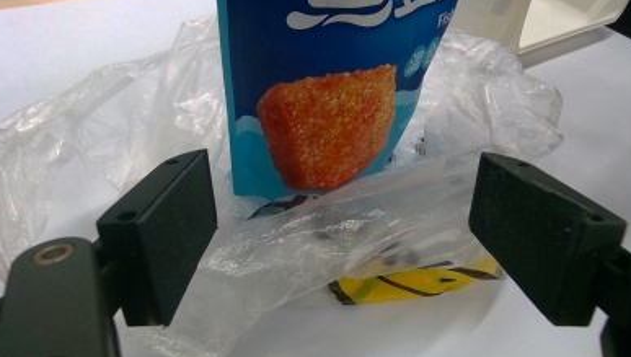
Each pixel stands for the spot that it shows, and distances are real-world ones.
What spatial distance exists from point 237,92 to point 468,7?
1.004 feet

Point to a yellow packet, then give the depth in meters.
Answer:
[406,282], 0.193 meters

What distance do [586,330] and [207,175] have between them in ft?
0.777

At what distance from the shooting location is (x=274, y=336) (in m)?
0.182

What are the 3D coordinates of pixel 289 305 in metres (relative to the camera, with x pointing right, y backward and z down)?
(-0.014, -0.193, 0.070)

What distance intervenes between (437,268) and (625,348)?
0.121m

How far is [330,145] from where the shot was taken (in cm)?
18.5

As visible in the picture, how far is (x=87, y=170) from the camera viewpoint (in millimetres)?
233

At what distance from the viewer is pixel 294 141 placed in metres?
0.174

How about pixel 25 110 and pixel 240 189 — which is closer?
pixel 240 189

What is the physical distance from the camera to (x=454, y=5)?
184 millimetres

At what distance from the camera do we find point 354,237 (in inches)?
6.51

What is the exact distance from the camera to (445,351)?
189 millimetres

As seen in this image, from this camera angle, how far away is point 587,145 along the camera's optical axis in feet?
1.050

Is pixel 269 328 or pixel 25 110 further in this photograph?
pixel 25 110

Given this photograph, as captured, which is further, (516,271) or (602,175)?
(602,175)

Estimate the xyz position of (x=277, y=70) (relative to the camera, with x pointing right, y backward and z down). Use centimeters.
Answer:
(-1.5, -14.5, -4.4)

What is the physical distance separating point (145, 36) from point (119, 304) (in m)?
0.328
